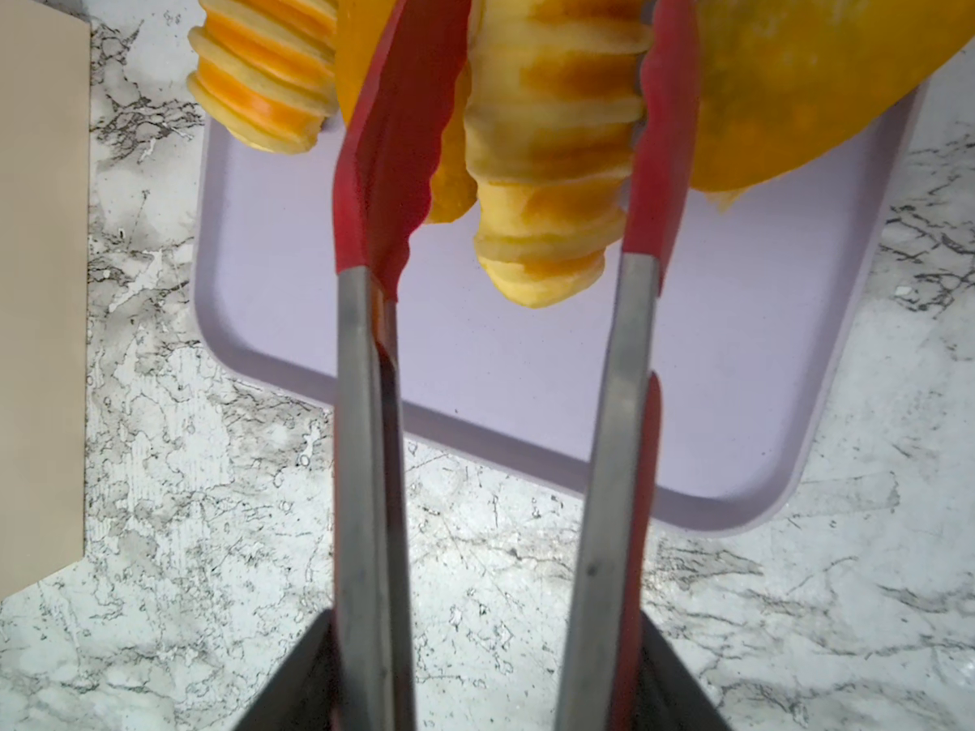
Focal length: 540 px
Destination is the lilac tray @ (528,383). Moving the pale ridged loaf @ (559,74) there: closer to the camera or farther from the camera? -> Farther.
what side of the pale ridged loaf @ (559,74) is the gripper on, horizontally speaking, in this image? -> Left.
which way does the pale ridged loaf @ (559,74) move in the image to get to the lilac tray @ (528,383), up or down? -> Down.
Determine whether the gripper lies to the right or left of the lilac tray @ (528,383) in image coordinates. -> Left.
